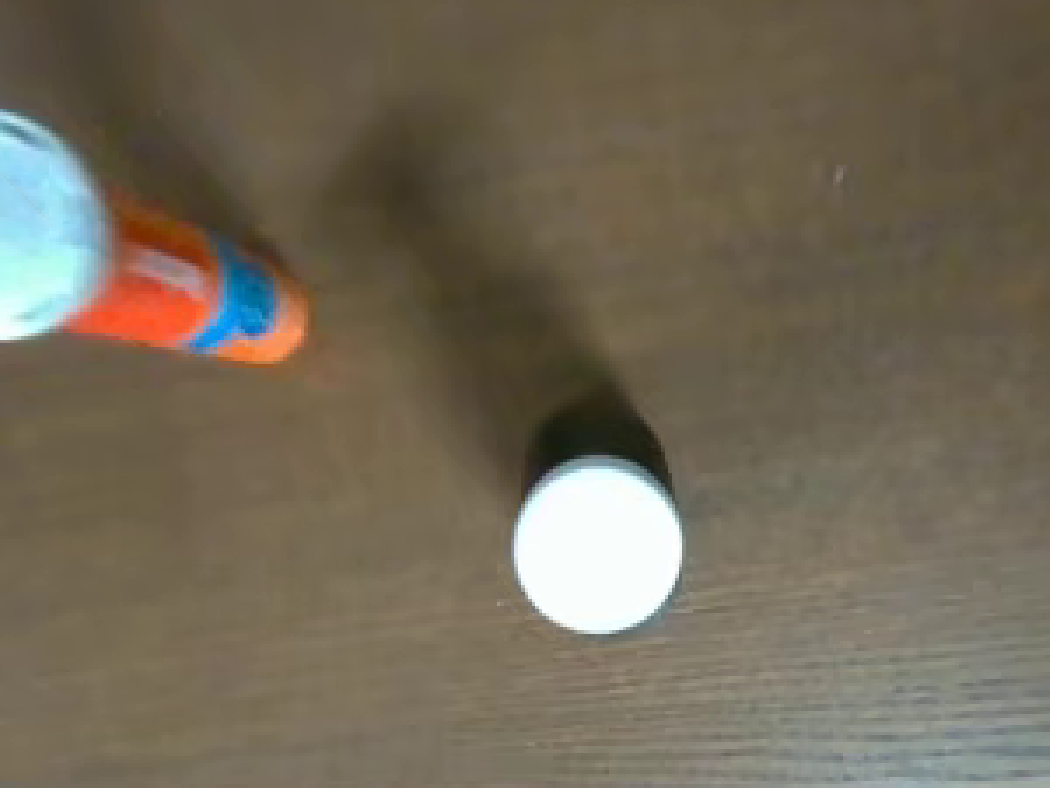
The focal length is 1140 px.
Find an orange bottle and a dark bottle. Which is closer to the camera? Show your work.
Orange bottle: at (92, 253), depth ≈ 17.6 cm
Dark bottle: at (600, 541), depth ≈ 20.0 cm
Comparison: 17.6 < 20.0
Answer: orange bottle
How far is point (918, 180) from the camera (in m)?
0.31
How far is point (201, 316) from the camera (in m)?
0.23
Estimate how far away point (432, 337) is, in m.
0.31
